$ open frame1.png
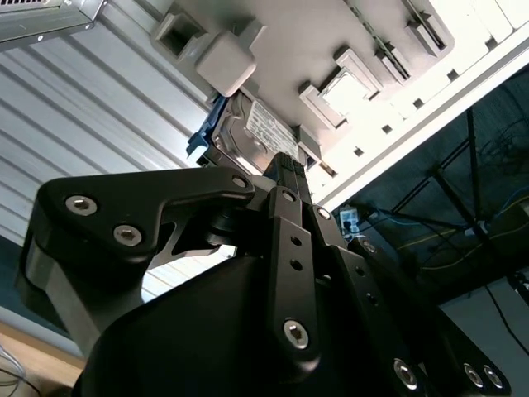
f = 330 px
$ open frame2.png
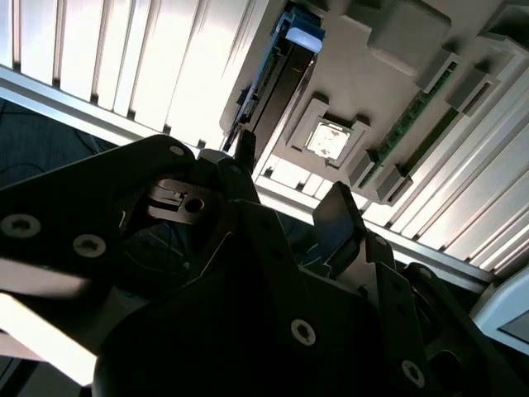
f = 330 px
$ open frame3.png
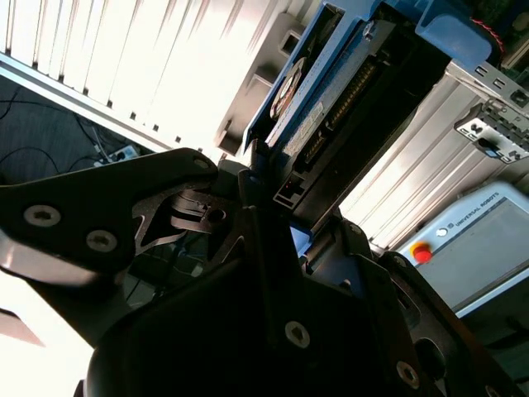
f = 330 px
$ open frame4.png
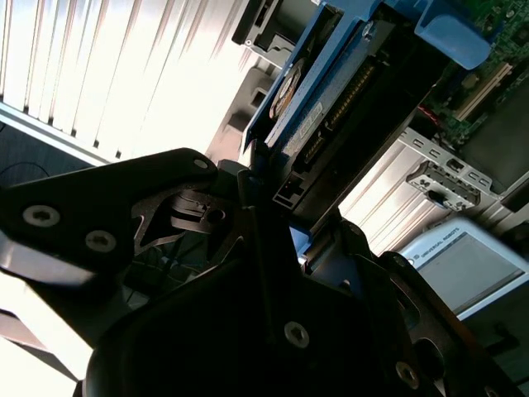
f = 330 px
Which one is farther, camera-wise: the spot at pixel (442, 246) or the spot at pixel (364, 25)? The spot at pixel (442, 246).
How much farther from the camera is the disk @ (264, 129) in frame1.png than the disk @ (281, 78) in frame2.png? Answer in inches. 5.0 in.
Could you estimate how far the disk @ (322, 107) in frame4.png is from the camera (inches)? 4.5 in.
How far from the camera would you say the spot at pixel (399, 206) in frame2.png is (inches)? 14.8 in.
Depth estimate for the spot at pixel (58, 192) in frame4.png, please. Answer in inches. 2.9 in.
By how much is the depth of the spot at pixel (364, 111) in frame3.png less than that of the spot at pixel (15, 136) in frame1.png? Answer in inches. 11.3 in.
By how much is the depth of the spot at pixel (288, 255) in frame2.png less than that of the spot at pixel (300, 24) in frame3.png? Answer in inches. 13.9 in.
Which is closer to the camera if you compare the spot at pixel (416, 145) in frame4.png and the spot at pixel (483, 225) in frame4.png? The spot at pixel (416, 145) in frame4.png.
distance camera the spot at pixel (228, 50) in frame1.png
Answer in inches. 7.5 in.
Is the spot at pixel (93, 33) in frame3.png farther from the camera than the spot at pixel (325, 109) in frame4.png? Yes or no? Yes.
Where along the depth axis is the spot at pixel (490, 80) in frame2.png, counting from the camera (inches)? 10.6 in.
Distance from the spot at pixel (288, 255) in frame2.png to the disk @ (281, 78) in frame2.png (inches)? 4.2 in.
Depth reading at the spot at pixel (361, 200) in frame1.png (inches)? 54.6 in.
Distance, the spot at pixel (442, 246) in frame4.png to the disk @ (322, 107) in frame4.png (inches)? 21.9 in.
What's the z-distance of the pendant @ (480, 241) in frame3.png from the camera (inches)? 22.4 in.
